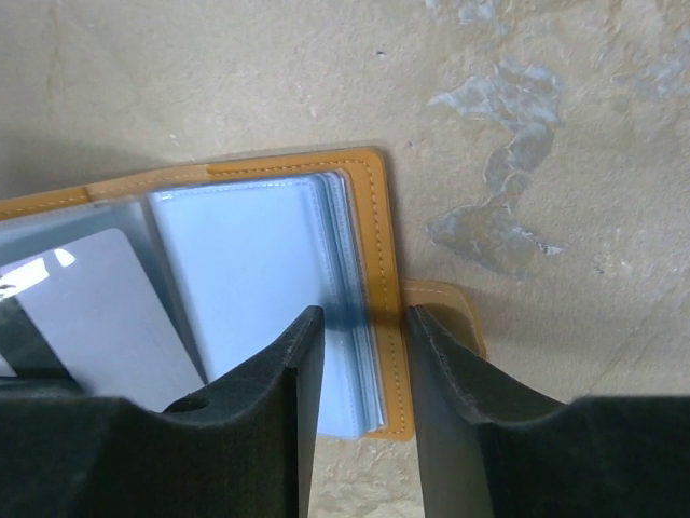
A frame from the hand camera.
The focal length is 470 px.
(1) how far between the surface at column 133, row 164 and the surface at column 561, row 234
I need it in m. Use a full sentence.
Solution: The distance separating the surface at column 133, row 164 and the surface at column 561, row 234 is roughly 0.141 m.
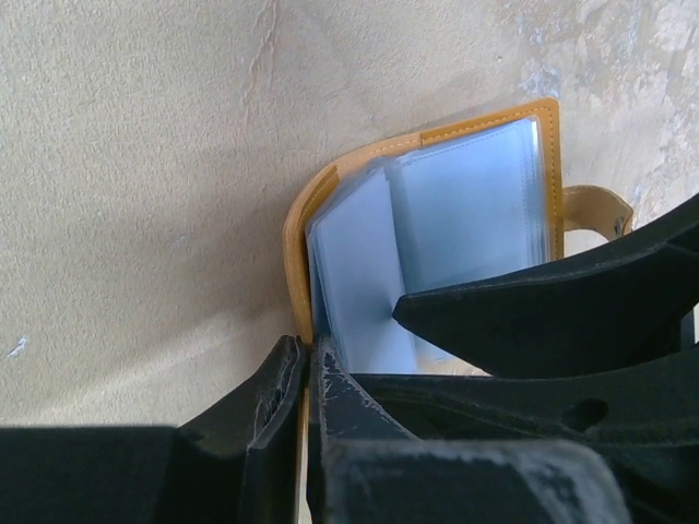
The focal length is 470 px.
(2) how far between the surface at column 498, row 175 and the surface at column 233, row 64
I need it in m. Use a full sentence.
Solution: The distance separating the surface at column 498, row 175 and the surface at column 233, row 64 is roughly 0.110 m.
